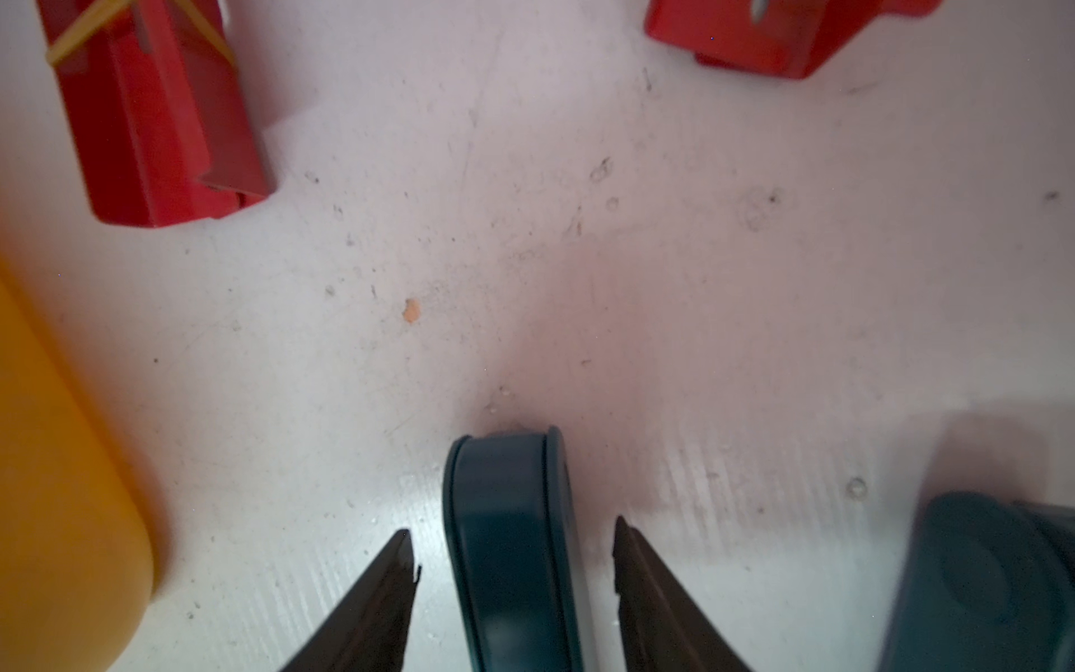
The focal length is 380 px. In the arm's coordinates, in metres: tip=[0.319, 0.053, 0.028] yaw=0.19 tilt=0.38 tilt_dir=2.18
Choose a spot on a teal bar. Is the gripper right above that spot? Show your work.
Teal bar: at (507, 494)
Going straight down, the gripper lands at: (527, 550)
Offset right in the image ≈ -0.002 m
Offset up in the image ≈ 0.020 m
Image right, in the arm's axes = (cos(yaw), sin(yaw)) = (cos(0.19), sin(0.19)) = (0.982, 0.189)
Image up, in the arm's axes = (-sin(yaw), cos(yaw)) = (-0.189, 0.982)
Move = offset right * image right + offset up * image up = -0.002 * (0.982, 0.189) + 0.020 * (-0.189, 0.982) = (-0.006, 0.019) m
Goal = tip + move = (0.319, 0.053) + (-0.006, 0.019) = (0.313, 0.072) m
Length of the move = sqrt((-0.006)^2 + 0.019^2) = 0.01992 m
Lined up (within 0.02 m)? 0.01992 < 0.02, so yes
